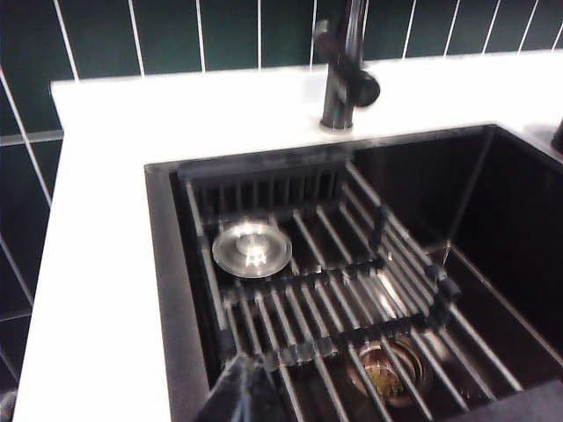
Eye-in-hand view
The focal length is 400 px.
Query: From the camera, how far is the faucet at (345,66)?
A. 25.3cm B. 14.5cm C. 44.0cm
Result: C.
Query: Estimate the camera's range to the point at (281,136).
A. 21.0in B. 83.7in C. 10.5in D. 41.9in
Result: A.
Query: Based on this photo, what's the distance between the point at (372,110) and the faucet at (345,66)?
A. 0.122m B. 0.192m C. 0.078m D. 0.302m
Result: B.
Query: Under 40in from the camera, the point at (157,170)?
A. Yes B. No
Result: A.
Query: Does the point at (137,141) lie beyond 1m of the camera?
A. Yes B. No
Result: B.
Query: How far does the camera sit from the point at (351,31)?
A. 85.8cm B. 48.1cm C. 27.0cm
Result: B.
